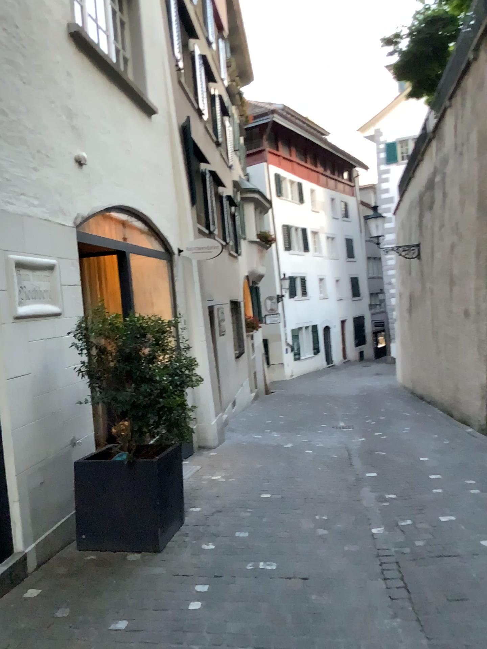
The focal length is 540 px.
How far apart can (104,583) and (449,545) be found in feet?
6.95

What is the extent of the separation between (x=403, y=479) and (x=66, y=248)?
3512 millimetres

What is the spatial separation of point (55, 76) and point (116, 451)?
285 centimetres

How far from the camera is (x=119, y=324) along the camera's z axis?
3586mm

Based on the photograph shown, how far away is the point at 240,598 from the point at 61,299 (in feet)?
7.76

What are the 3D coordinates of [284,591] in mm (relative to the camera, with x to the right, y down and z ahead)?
(227, 1491, 2936)

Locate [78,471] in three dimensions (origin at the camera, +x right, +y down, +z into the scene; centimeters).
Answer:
(-114, 107, 373)

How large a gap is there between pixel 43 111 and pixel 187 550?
3.21 meters

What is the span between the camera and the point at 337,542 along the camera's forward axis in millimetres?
3578

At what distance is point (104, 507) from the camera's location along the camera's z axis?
367cm

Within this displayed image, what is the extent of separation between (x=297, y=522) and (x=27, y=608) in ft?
6.33

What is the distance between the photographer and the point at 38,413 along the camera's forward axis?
3.56 meters

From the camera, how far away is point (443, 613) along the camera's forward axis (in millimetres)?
2604

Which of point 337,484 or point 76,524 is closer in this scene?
point 76,524

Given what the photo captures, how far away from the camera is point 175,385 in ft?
12.8

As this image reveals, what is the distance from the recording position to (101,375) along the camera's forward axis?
3693 millimetres

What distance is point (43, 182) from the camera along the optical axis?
12.4ft

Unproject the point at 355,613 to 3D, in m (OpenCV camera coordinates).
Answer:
(0.56, 1.46, 2.66)

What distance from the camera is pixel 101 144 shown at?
4883 millimetres
